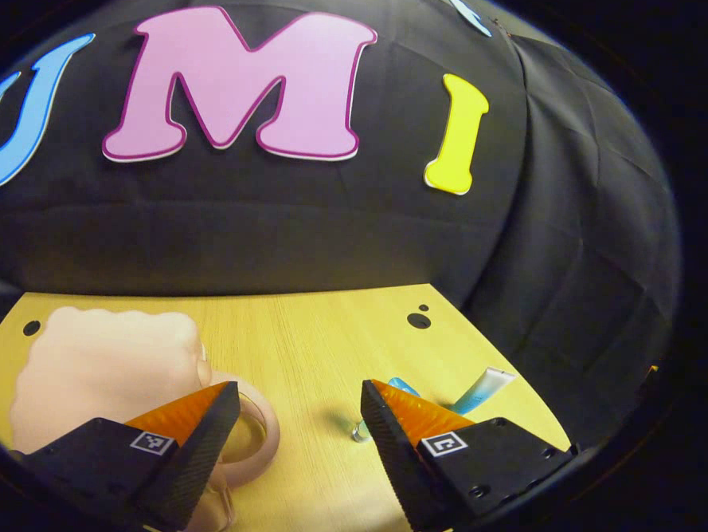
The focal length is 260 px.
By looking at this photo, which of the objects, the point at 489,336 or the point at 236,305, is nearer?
the point at 236,305

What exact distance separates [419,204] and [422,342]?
30.2 centimetres

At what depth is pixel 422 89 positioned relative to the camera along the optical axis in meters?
0.33

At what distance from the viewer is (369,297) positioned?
584 millimetres

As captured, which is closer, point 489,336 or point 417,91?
point 417,91

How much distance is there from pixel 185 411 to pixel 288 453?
9.16 inches

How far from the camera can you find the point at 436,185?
0.46 m

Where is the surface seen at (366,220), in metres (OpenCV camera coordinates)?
(0.025, -0.092, 0.453)

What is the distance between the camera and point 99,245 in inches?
10.12

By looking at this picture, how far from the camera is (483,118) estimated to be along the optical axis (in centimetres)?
41.8

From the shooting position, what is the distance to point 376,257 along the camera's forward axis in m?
0.53

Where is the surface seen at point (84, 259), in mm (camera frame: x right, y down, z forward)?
(-458, -15, 252)

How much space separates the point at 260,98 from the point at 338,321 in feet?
1.47

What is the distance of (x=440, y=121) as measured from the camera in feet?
1.25

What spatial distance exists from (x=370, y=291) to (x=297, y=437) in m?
0.41

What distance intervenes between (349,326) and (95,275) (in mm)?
510

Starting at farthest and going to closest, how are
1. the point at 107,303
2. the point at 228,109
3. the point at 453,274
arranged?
the point at 453,274 → the point at 107,303 → the point at 228,109

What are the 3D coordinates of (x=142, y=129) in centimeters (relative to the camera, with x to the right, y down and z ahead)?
(-25.1, -20.3, 19.3)

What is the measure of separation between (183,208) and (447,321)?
0.58 m

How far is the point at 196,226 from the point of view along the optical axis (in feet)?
1.07

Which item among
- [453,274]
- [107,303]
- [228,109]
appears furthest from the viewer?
[453,274]

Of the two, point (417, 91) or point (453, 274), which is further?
point (453, 274)

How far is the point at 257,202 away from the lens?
0.35 m
